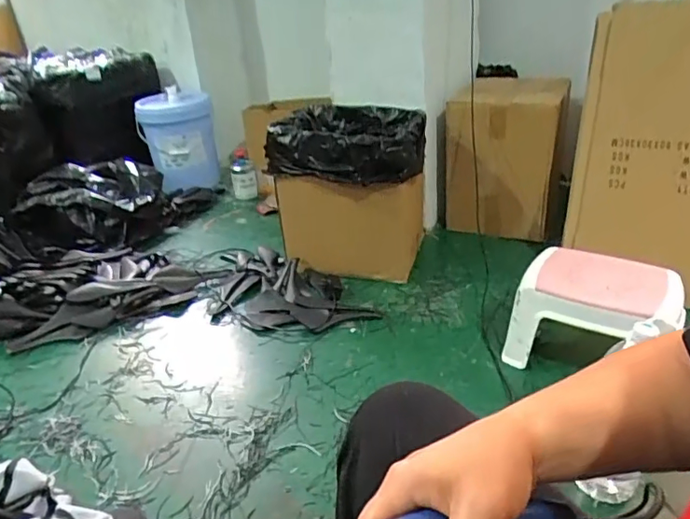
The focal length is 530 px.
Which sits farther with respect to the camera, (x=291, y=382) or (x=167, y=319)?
(x=167, y=319)

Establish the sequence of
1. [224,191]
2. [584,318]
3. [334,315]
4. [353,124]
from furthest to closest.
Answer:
[224,191]
[353,124]
[334,315]
[584,318]

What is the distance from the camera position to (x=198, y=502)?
89.6cm

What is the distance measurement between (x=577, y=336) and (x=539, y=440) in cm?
95.3

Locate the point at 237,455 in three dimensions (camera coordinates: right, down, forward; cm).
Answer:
(-20.1, 36.4, 97.8)

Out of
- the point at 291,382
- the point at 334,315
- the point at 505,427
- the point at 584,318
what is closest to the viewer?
the point at 505,427

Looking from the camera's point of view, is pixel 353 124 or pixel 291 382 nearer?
pixel 291 382

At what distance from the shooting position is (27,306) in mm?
1326

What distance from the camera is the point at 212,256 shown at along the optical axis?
5.315 ft

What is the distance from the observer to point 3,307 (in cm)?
131.2

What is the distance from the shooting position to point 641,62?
1.284 meters

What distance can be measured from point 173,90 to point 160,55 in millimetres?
140

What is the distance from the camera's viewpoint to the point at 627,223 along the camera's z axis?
50.85 inches

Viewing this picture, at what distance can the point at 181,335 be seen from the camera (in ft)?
4.311

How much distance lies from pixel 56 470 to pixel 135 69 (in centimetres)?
132.5

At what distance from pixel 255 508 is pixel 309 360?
1.215ft

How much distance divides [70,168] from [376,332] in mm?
1133

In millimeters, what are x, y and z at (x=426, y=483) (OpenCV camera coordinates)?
(45, 123, 289)

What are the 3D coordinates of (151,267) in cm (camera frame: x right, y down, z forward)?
(-54.2, 2.2, 147.1)

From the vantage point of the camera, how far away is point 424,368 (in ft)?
3.789

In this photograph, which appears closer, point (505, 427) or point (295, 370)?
point (505, 427)

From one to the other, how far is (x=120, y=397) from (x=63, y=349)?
0.857 ft

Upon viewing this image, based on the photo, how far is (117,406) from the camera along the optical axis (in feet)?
3.641
